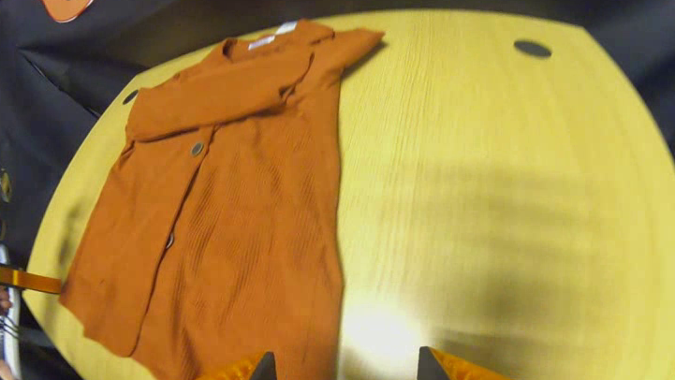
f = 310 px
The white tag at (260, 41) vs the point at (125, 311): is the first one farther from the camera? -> yes
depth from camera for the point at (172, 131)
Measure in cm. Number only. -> 39.1
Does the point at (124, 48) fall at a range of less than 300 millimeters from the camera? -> no
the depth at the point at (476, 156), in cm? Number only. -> 24.7
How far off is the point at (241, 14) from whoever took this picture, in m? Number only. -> 0.494
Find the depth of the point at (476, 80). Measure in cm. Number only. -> 30.0
